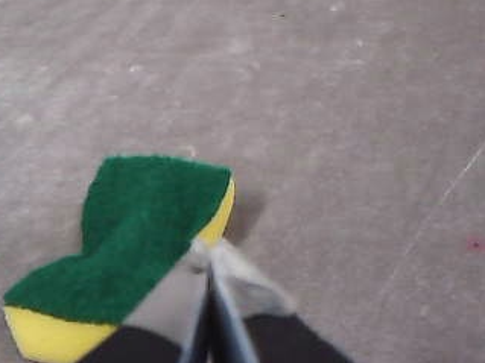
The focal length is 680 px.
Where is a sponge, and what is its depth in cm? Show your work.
Location: (149, 204)
Opposite edges: (11, 331), (203, 163)
Size in the image = √((203 − 11)² + (331 − 163)²) = 255 px
Physical size ≈ 11.0 cm
Depth = focal length × physical size / size in the image = 680 × 11.0 / 255 = 29.3 cm
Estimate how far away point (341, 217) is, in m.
0.325
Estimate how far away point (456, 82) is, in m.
0.407
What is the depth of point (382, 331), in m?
0.267
